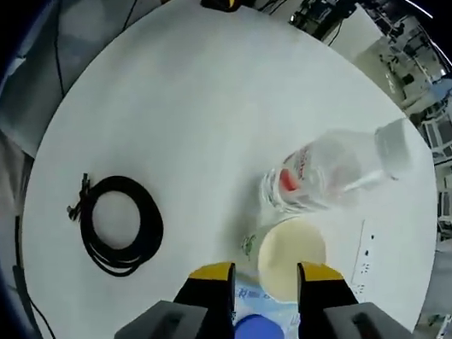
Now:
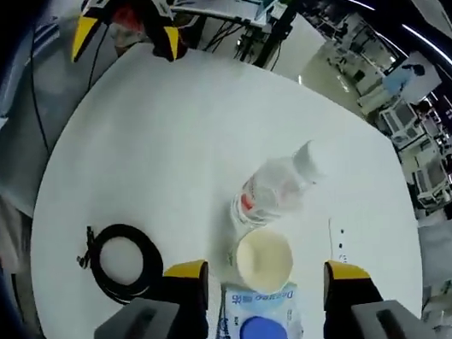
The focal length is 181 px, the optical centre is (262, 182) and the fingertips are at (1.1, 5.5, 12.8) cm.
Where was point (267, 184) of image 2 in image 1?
[319, 163]
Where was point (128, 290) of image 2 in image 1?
[117, 255]
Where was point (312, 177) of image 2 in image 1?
[396, 168]
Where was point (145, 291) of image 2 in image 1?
[136, 260]
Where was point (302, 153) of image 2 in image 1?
[395, 132]
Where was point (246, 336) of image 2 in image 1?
[239, 333]
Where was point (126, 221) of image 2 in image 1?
[129, 175]
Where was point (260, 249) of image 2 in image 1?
[288, 242]
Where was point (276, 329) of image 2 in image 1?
[274, 331]
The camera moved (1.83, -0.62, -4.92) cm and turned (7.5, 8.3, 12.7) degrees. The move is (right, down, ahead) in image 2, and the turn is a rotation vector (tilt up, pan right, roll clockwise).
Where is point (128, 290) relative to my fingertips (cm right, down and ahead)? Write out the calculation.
Match in image 1: (117, 255)
Lens distortion: too large to triangulate
Depth ~ 15.0 cm
Right of the camera ~ -17.1 cm
Down from the camera ~ 13.9 cm
From the fingertips = (right, down, depth) - fingertips = (-17.1, 13.9, 15.0) - (1.1, 5.5, 12.8) = (-18.2, 8.4, 2.2) cm
Between the fingers? no
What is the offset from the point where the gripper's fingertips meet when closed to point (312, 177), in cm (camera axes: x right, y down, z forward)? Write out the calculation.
Match in image 1: (396, 168)
Lens distortion: too large to triangulate
Depth ~ 13.8 cm
Right of the camera = (x - centre x) * depth / focal length = (312 - 262) * 13.8 / 181 = 3.8 cm
Down from the camera = (y - centre y) * depth / focal length = (177 - 182) * 13.8 / 181 = -0.4 cm
From the fingertips = (right, down, depth) - fingertips = (3.8, -0.4, 13.8) - (1.1, 5.5, 12.8) = (2.7, -5.9, 1.0) cm
Between the fingers? no
